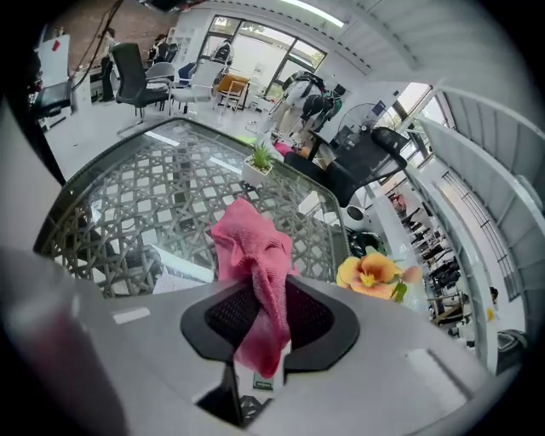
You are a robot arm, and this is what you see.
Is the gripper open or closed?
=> Closed on something
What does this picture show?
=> A fisheye view from a gripper holding a piece of fabric near a table in a bright, open workspace.
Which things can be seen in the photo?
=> A pink cloth, a glass-topped table, a small potted plant, an orange flower, office chairs and large windows.
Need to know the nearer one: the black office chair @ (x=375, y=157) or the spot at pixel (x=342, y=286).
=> The spot at pixel (x=342, y=286) is closest.
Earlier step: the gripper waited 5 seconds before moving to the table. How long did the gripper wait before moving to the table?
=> 5 seconds
